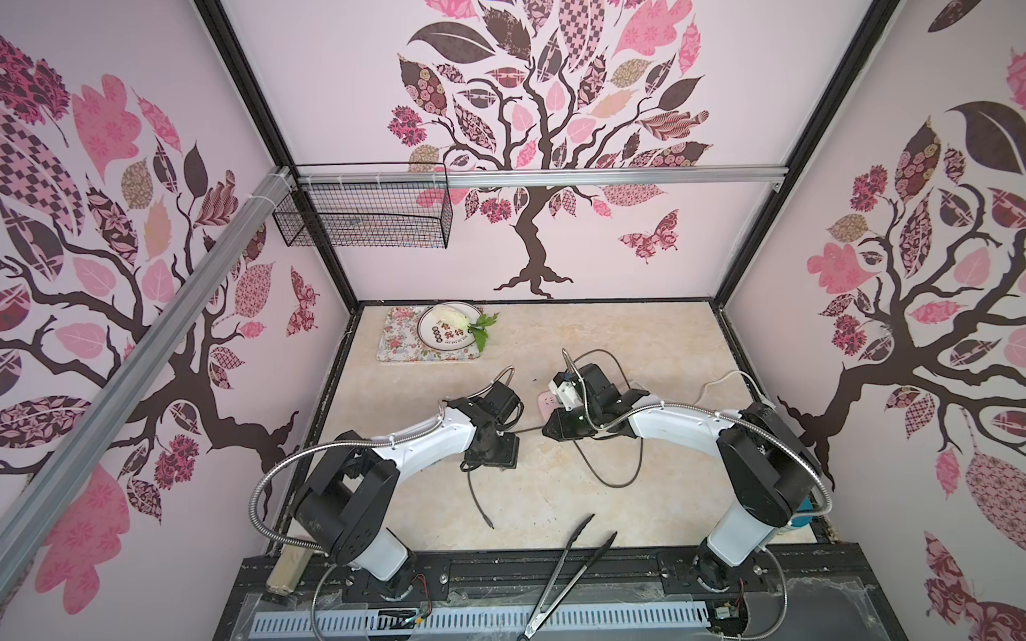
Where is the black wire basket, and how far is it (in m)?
(364, 200), 0.949 m
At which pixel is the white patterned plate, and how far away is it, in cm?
(445, 326), 115.8 cm
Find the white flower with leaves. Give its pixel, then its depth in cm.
(455, 314), 112.6 cm
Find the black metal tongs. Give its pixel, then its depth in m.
(559, 595), 0.718 m
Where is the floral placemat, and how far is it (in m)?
(399, 341), 1.133 m
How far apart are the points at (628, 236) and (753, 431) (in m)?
0.771
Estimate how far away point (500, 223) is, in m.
1.074
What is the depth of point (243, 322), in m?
0.790
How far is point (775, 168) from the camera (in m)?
0.948
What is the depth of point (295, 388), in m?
0.907
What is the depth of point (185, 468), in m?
0.650
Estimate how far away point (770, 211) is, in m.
1.010
